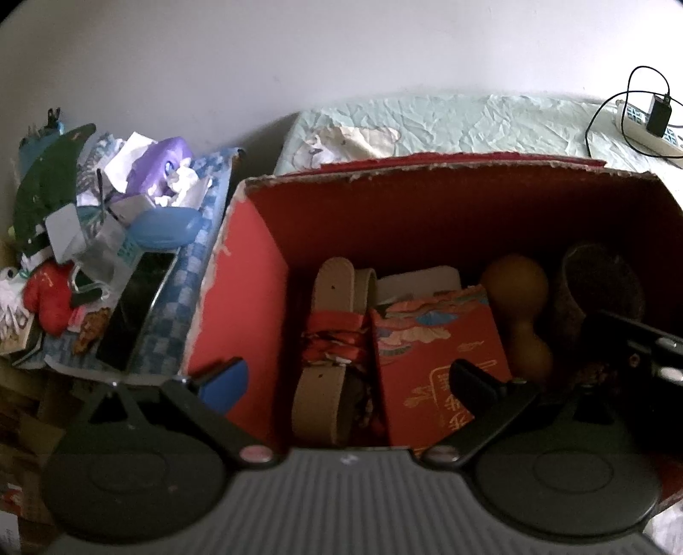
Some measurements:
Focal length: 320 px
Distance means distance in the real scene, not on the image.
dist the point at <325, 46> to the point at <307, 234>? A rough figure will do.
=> 0.41m or so.
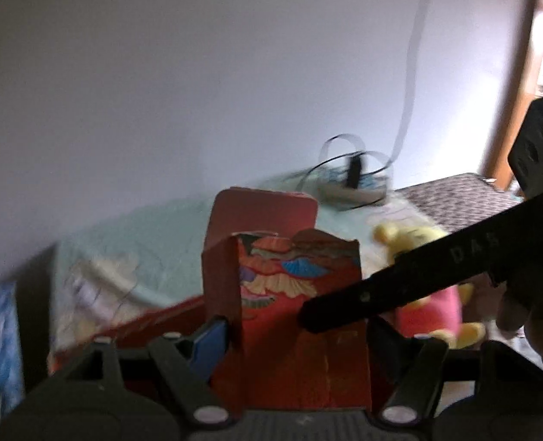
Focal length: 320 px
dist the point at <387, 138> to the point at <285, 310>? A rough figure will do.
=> 0.87m or so.
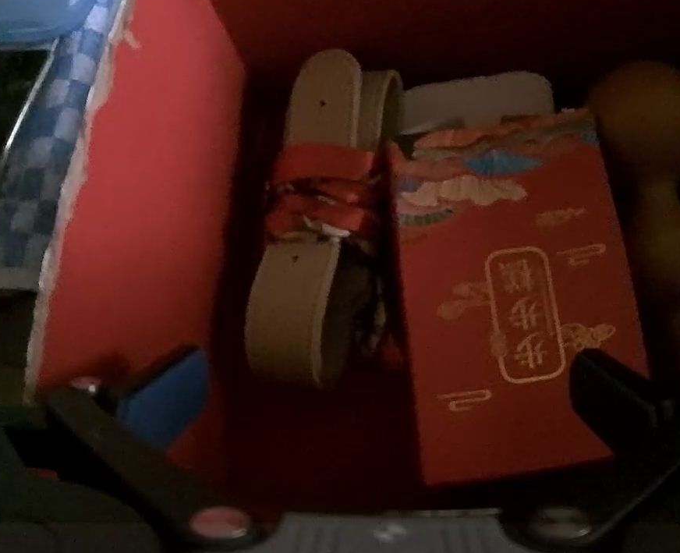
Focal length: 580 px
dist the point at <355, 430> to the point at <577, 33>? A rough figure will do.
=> 0.18m or so.
